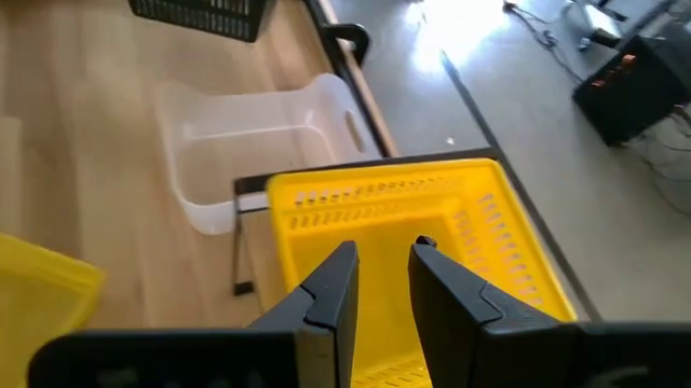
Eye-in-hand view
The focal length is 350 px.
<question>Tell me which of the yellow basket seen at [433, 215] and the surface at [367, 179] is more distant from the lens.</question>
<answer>yellow basket seen at [433, 215]</answer>
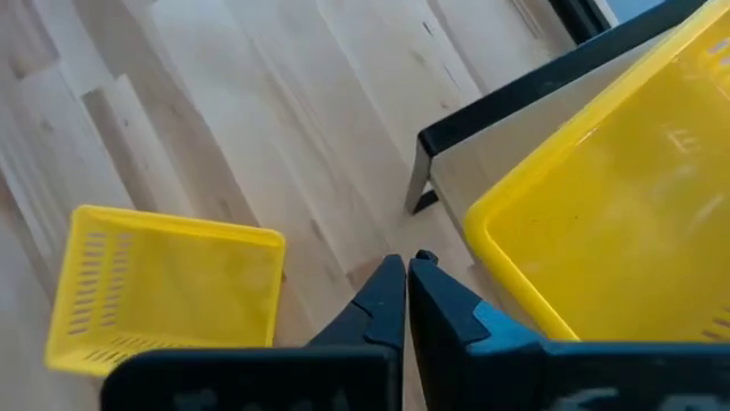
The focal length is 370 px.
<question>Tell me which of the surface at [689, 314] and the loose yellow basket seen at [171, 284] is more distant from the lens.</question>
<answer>loose yellow basket seen at [171, 284]</answer>
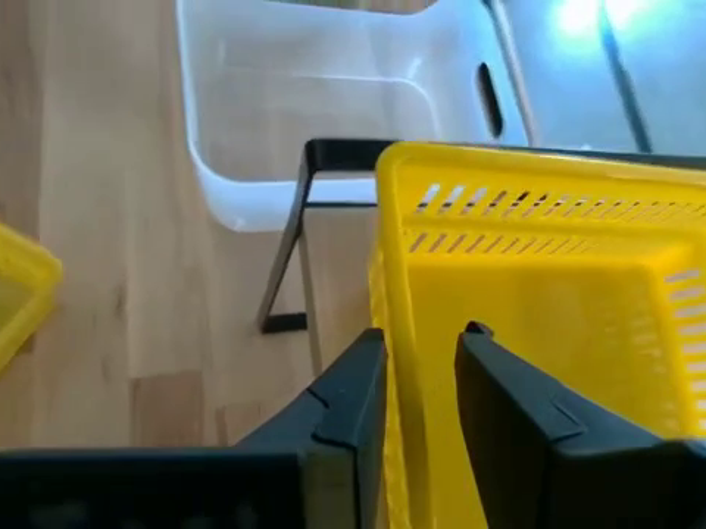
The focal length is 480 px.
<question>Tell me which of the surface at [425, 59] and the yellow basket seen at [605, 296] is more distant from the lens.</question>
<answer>surface at [425, 59]</answer>
